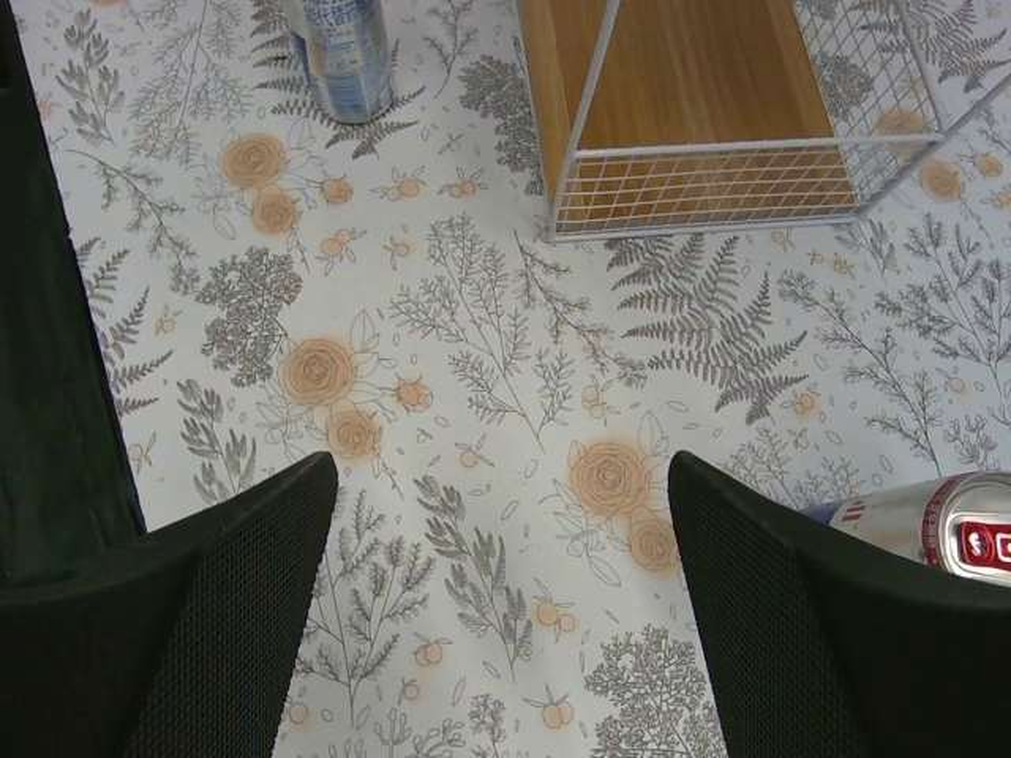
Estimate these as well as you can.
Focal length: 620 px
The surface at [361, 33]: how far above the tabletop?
0.068m
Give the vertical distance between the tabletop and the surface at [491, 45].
0.000m
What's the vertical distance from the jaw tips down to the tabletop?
0.185m
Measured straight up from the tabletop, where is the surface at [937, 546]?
0.132m
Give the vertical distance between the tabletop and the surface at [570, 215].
0.016m
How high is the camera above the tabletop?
0.334m
